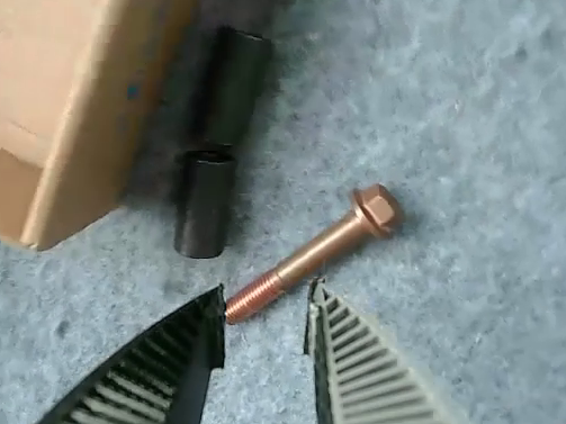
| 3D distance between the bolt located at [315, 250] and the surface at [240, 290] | 3.4 centimeters |
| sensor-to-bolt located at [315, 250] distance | 17.2 centimeters |
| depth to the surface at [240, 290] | 18.5 centimeters |
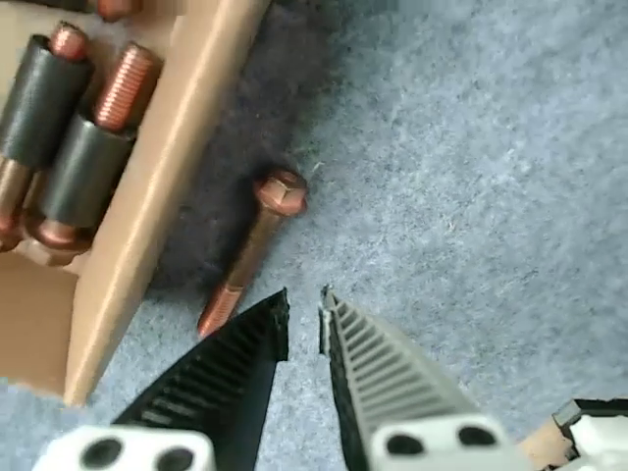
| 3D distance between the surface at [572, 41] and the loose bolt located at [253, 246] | 11.9 centimeters |
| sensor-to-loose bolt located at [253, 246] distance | 15.5 centimeters |
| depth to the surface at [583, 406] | 19.7 centimeters |
